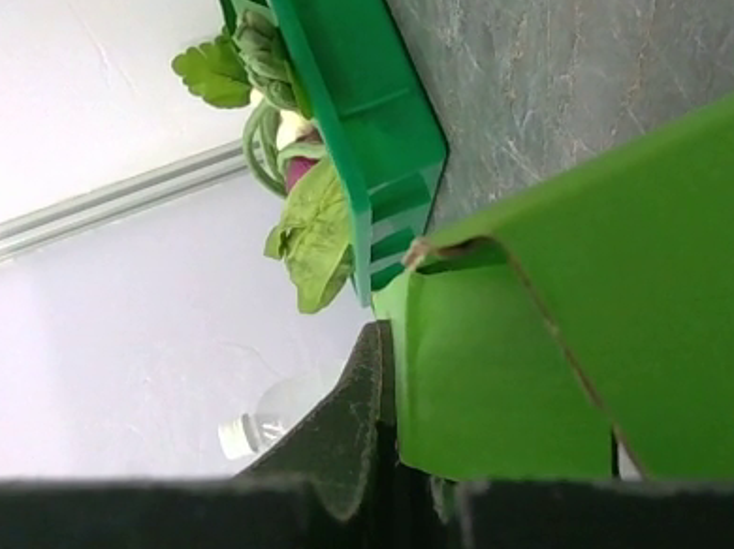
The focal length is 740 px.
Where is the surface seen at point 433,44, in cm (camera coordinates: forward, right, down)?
(34.7, 3.2, -11.0)

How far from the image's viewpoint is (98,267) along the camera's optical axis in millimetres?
850

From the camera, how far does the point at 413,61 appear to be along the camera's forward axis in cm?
39.8

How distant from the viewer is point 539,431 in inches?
3.75

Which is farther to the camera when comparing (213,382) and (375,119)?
(213,382)

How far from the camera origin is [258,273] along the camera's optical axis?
2.734 ft

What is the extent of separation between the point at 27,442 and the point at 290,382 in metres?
0.365

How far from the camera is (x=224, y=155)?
2.836 ft

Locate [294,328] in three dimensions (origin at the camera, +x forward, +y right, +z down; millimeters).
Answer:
(809, -78, 58)

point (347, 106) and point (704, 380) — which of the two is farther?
point (347, 106)

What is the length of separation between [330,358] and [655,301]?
72.8cm

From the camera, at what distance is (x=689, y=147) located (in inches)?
3.08

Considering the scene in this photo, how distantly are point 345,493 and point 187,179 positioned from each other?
824mm

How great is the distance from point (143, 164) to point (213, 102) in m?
0.169

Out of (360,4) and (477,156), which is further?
(360,4)

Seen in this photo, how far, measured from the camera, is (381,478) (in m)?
0.080

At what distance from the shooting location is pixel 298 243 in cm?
50.5

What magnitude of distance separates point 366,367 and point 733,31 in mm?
95

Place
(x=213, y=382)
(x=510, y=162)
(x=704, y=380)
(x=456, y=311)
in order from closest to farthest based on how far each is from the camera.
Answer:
(x=704, y=380)
(x=456, y=311)
(x=510, y=162)
(x=213, y=382)

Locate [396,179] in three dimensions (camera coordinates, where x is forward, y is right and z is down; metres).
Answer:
(0.392, 0.016, -0.051)

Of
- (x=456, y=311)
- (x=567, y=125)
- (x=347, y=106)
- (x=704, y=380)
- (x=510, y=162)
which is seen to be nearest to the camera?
(x=704, y=380)

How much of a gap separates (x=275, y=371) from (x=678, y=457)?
742mm

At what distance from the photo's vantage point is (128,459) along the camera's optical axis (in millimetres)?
780
